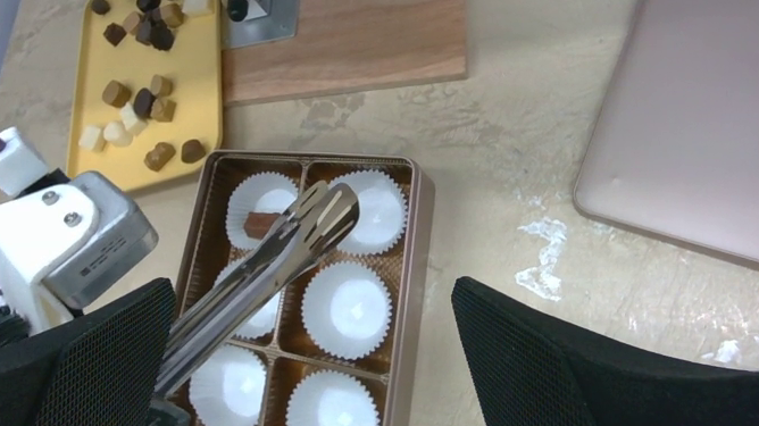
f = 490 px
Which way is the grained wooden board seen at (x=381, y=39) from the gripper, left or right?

right

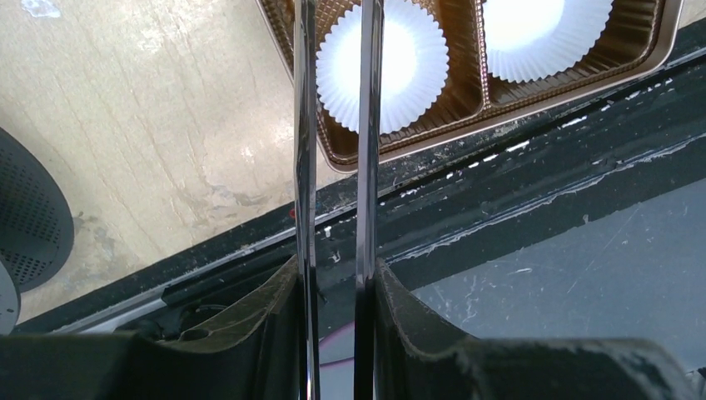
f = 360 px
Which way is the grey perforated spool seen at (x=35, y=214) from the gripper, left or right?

left

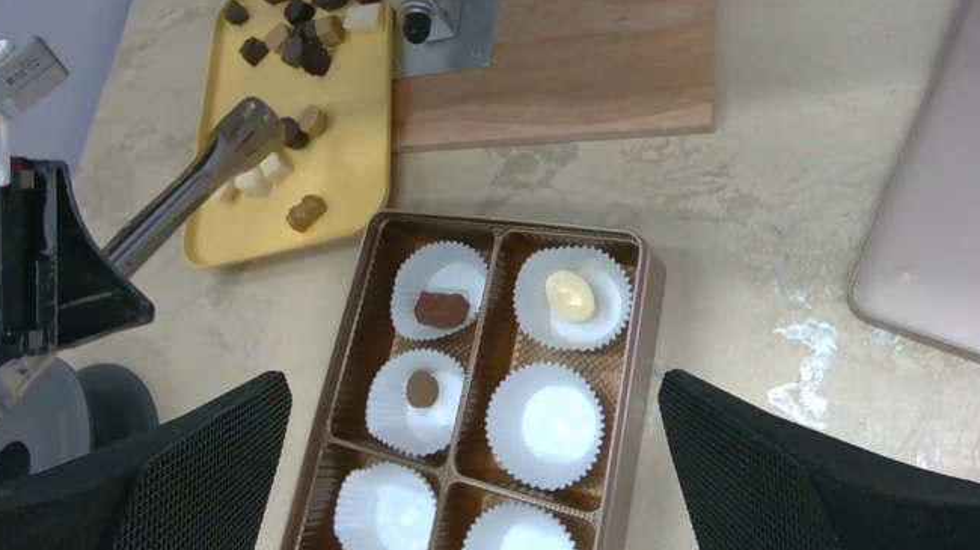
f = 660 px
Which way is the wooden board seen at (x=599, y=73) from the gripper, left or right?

right

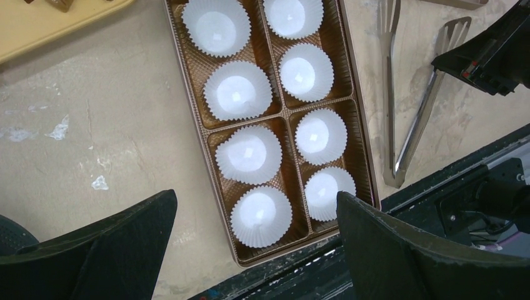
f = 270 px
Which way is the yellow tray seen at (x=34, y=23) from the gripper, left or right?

left

